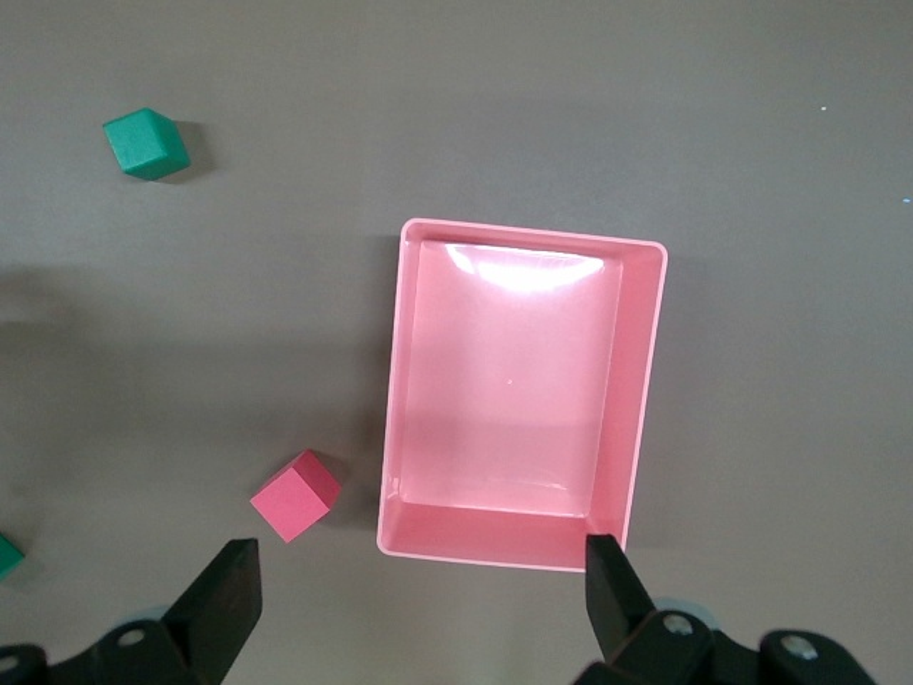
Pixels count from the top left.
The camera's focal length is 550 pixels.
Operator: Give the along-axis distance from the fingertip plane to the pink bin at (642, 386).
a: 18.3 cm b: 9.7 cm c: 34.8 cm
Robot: c: 34.8 cm
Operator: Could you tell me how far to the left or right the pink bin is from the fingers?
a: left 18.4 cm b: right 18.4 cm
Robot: b: right 18.4 cm
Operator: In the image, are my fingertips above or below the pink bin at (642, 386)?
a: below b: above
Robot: a: below
